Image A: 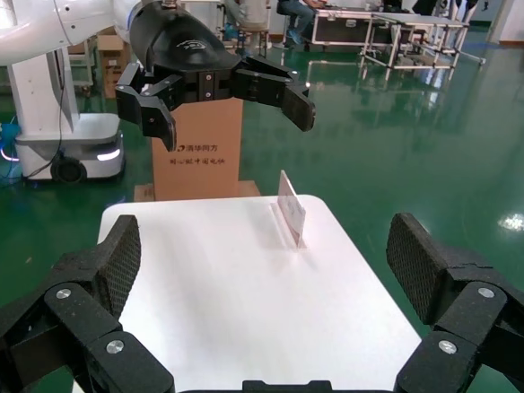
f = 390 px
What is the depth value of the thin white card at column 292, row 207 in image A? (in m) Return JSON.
{"value_m": 0.9}
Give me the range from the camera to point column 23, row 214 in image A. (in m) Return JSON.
{"value_m": 2.2}
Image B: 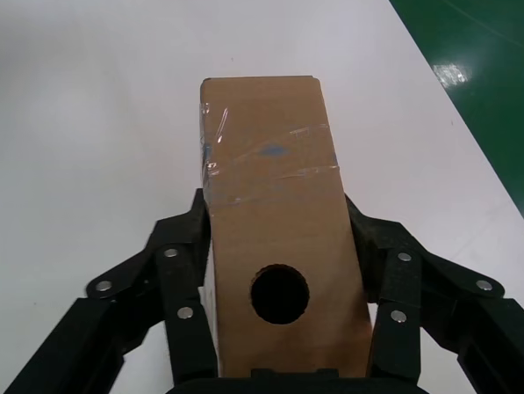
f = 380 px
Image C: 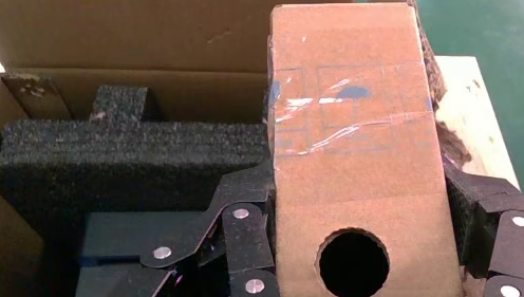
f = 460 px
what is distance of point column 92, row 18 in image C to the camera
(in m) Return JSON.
{"value_m": 0.4}
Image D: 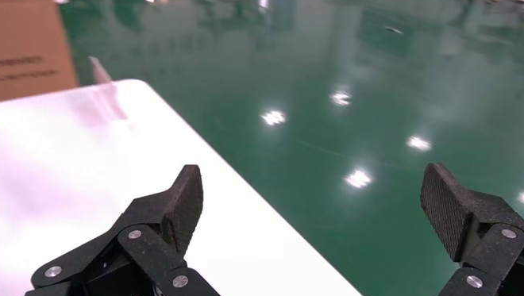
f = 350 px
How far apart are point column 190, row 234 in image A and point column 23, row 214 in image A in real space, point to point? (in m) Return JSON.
{"value_m": 1.8}
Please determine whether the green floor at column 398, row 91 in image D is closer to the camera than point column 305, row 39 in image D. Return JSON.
{"value": true}
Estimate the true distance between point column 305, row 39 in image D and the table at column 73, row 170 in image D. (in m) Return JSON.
{"value_m": 3.1}
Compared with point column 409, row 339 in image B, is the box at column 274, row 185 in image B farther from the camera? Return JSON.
{"value": true}
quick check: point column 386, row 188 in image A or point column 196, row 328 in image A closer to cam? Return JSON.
{"value": "point column 196, row 328 in image A"}
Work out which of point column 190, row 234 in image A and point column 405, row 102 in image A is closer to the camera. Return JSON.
{"value": "point column 190, row 234 in image A"}
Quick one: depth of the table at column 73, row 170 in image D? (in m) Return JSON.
{"value_m": 0.7}
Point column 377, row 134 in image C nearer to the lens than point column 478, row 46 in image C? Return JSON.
{"value": true}
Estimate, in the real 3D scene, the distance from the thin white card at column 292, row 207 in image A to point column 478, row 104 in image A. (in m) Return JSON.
{"value_m": 4.0}
